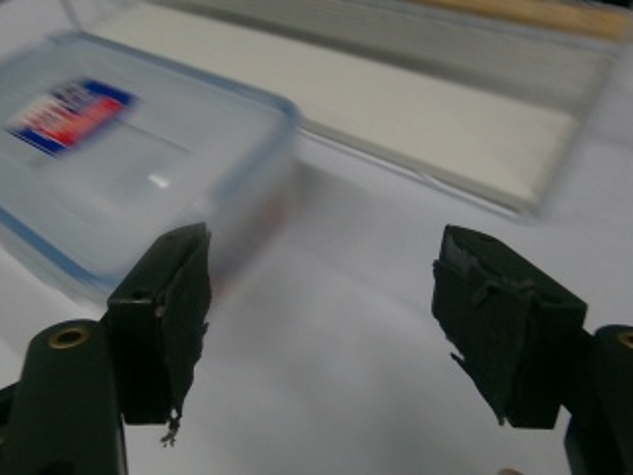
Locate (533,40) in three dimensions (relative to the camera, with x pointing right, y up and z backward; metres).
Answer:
(0.152, 0.139, -0.316)

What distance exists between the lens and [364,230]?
0.234 m

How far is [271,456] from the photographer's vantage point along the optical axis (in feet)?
0.544

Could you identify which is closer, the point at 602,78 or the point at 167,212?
the point at 167,212

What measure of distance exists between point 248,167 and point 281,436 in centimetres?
10.9

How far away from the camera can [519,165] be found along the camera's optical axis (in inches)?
9.41

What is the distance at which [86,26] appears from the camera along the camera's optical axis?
1.341ft

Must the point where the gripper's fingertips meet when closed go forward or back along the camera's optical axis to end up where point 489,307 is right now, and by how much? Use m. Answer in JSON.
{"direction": "back", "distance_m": 0.029}

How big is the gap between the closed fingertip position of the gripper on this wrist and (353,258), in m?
0.112

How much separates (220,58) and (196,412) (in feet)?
0.856

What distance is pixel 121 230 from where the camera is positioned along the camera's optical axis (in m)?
0.157

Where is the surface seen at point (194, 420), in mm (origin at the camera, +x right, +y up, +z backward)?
(-51, -76, -174)

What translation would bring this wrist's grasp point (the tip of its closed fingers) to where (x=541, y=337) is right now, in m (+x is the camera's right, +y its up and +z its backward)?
(0.037, -0.010, 0.040)

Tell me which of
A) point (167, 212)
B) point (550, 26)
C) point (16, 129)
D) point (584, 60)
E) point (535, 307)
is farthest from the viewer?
point (550, 26)

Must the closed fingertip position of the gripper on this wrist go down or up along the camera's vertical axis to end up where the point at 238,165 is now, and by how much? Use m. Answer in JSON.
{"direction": "up", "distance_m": 0.036}

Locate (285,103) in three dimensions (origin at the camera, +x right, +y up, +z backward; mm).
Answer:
(-14, 61, -195)

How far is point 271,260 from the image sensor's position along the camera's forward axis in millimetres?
224

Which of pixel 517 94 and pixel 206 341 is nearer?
pixel 206 341

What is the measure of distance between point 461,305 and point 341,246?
0.137 m

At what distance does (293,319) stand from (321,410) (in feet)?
0.142

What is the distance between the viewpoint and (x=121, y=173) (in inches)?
6.81

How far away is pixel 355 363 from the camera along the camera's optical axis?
0.189m

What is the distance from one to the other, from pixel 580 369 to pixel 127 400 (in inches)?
2.93

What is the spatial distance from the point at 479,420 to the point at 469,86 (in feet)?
0.674

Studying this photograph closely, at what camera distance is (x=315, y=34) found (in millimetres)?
338

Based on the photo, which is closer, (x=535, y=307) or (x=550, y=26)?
(x=535, y=307)

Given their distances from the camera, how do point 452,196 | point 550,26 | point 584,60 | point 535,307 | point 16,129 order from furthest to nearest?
1. point 550,26
2. point 584,60
3. point 452,196
4. point 16,129
5. point 535,307
